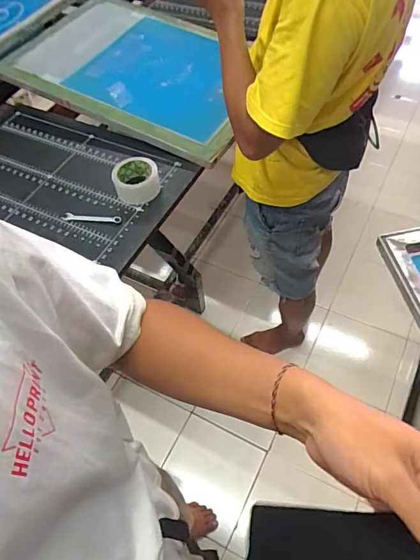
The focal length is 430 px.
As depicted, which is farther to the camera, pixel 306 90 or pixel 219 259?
pixel 219 259

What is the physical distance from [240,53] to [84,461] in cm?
67.1

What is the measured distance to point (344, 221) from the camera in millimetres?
1867

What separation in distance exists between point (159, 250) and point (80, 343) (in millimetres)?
1057

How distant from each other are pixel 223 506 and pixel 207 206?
1.238 metres

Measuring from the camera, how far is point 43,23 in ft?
4.254

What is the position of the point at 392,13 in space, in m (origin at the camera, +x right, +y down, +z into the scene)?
(0.256, -0.374, 0.597)

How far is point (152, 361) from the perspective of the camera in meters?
0.413

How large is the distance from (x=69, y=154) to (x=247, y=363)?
2.824ft

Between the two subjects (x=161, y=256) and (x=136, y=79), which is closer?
(x=136, y=79)

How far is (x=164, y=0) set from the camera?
4.835 feet

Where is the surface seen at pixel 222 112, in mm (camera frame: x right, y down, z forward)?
(29, -395, 1002)

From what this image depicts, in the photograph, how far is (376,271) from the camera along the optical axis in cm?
171.4

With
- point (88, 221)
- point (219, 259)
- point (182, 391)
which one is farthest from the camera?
point (219, 259)

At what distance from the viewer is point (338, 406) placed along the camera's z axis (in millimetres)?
295

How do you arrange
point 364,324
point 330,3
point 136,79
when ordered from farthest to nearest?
point 364,324, point 136,79, point 330,3

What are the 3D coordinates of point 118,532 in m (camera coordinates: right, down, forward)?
(-0.085, 0.233, 0.393)

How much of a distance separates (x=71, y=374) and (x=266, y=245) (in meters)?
0.776

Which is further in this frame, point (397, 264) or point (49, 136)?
point (49, 136)

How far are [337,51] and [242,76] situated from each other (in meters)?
0.171

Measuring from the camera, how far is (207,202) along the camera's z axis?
198.3cm

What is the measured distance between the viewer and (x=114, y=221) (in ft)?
2.901

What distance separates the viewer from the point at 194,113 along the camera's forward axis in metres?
1.068
